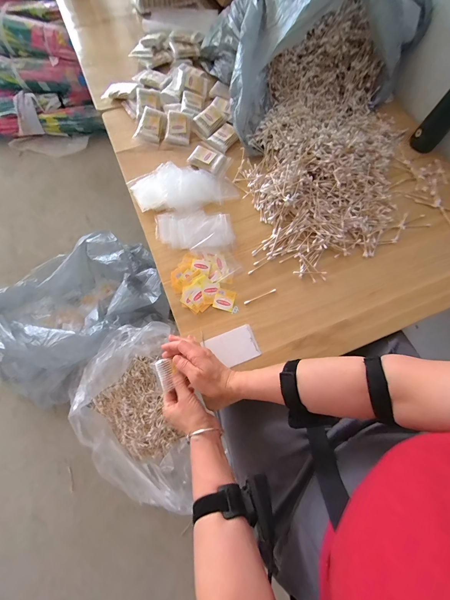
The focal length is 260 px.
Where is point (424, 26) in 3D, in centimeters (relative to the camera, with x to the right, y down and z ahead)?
(35.7, -48.9, 47.0)

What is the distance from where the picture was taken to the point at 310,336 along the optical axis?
1.620ft

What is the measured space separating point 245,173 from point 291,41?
0.301 m

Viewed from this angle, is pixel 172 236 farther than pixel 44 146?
No

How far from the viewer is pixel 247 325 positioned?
494 mm

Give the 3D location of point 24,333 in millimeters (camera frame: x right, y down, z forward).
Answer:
(-575, 95, 754)

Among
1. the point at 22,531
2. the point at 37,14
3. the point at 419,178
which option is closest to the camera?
the point at 419,178

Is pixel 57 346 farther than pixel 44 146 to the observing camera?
No

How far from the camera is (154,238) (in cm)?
54.1

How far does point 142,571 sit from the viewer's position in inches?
30.75

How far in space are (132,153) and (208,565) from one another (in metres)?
0.737

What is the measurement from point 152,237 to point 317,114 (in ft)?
1.503

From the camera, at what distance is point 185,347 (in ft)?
1.395

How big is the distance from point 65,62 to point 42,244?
715 mm

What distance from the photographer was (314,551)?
1.090 feet

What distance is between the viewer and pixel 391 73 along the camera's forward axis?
0.539 metres

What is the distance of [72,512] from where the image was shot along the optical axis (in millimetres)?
812

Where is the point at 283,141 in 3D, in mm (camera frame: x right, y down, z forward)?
(121, -330, 546)

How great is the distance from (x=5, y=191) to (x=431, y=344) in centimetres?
162.3

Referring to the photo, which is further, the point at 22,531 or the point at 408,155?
the point at 22,531

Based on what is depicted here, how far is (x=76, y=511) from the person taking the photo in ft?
2.672

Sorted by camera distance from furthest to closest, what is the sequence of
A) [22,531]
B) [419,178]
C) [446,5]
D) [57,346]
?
1. [22,531]
2. [57,346]
3. [419,178]
4. [446,5]

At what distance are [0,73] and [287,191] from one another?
4.441 ft
